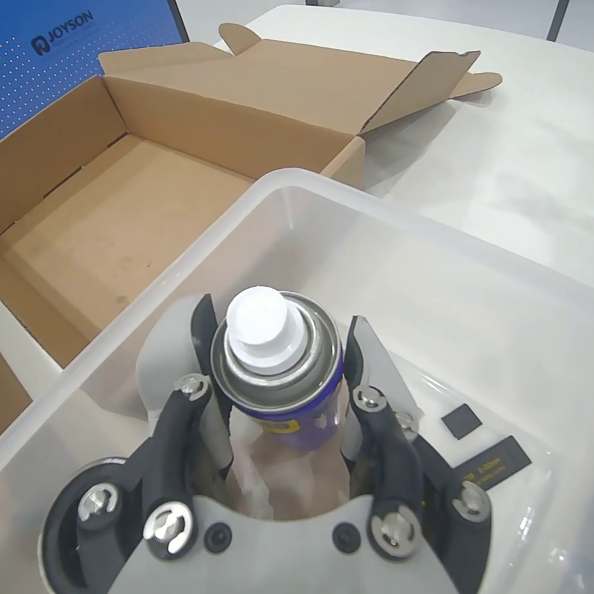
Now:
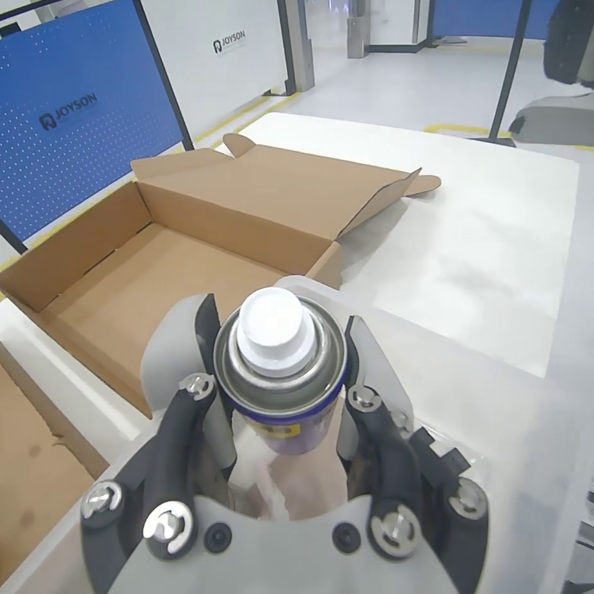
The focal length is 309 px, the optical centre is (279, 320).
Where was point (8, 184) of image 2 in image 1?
[2, 117]
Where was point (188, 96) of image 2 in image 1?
[195, 13]
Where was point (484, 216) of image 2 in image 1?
[555, 126]
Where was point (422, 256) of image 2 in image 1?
[473, 174]
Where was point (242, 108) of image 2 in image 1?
hidden
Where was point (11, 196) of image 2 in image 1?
[7, 131]
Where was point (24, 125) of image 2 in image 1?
[15, 50]
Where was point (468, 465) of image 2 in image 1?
[528, 459]
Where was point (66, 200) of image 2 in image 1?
hidden
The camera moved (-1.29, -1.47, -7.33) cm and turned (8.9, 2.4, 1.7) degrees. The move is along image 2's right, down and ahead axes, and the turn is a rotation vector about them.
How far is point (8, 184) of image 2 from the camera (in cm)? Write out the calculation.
In image 1: (2, 117)
Lens distortion: too large to triangulate
Estimated depth ~ 172.0 cm
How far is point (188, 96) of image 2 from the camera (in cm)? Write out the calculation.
In image 1: (195, 13)
Lens distortion: too large to triangulate
Estimated depth ~ 235.7 cm
